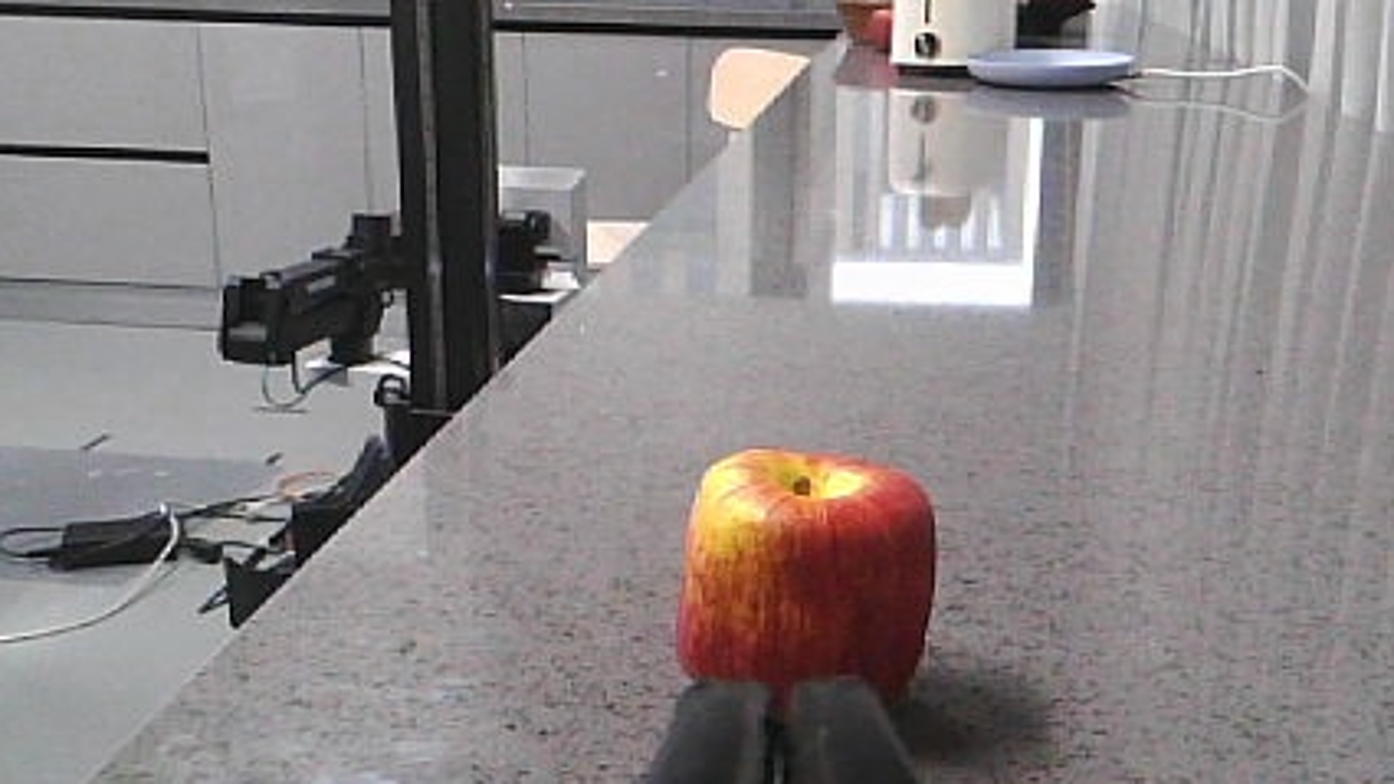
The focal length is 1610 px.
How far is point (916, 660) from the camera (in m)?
0.410
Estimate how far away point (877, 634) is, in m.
0.395
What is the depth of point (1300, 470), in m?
0.631
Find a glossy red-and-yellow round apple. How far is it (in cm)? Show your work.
Location: (805, 575)
Endpoints: (682, 568), (934, 592)
Apparent size = √((934 - 682)² + (592 - 568)²) = 253 px
Real size ≈ 6.3 cm
Depth = focal length · real size / apparent size = 1610 · 6.3 / 253 = 40.1 cm
